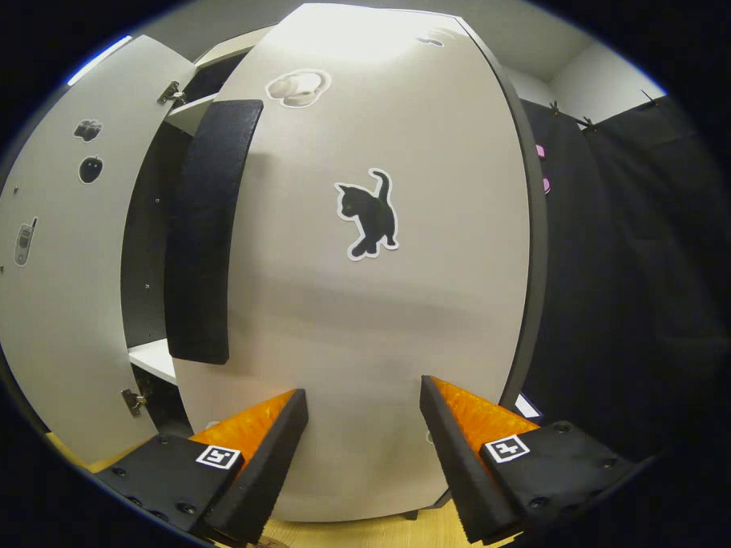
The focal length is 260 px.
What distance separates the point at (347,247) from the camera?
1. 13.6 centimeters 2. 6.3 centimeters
1

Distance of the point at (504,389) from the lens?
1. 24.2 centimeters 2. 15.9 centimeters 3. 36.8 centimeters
2

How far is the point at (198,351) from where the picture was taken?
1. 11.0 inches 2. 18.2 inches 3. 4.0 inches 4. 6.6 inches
3

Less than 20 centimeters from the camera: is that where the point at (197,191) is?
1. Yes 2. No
1

